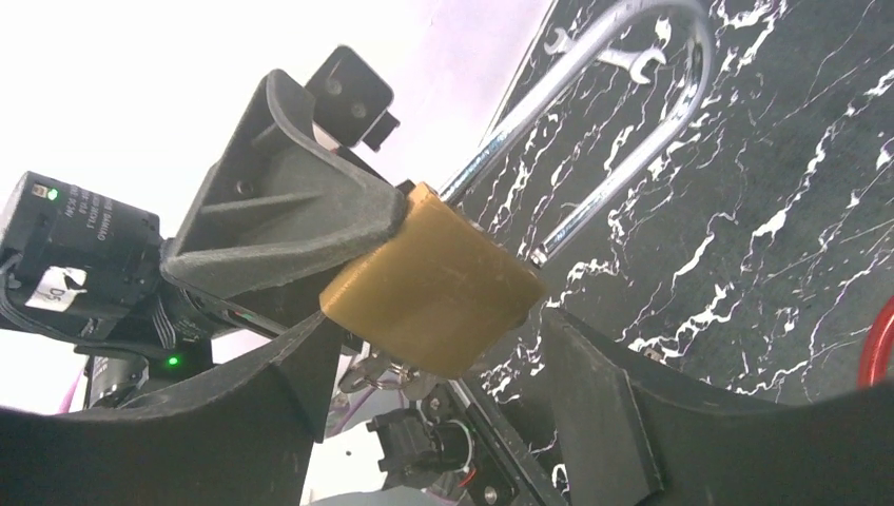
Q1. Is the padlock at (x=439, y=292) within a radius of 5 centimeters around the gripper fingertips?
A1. Yes.

